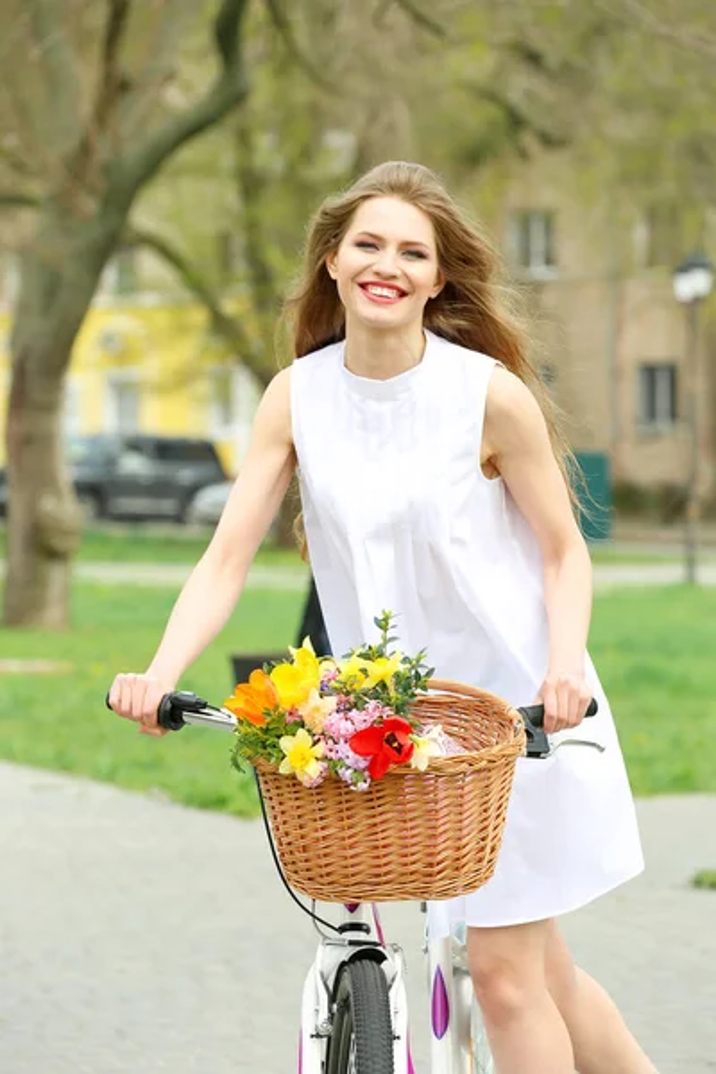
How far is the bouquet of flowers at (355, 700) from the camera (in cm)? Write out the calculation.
Edges: (233, 749), (428, 682)
Real size ≈ 29.9 cm
Size in the image = √((428 - 233)² + (749 - 682)²) = 206 px
Focal length ≈ 3230 px
Distance from the camera = focal length × real size / size in the image = 3230 × 29.9 / 206 = 468.8 cm
